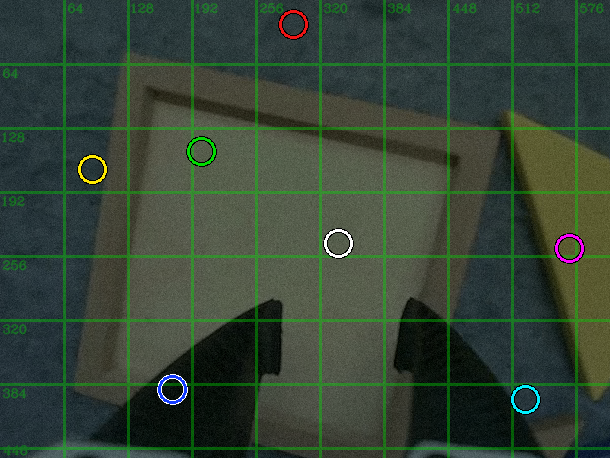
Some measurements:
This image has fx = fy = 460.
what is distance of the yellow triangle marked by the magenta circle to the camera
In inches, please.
around 5.4 in
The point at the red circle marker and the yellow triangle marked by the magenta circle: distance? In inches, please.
around 4.4 in
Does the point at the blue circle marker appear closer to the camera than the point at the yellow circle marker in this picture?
yes
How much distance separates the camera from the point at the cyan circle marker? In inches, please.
around 6.1 in
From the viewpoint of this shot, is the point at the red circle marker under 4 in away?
no
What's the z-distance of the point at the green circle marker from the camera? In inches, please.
around 6.1 in
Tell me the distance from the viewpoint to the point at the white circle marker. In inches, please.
around 6.0 in
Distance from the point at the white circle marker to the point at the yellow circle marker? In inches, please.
around 3.6 in
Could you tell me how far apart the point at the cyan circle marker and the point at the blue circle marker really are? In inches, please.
around 4.8 in
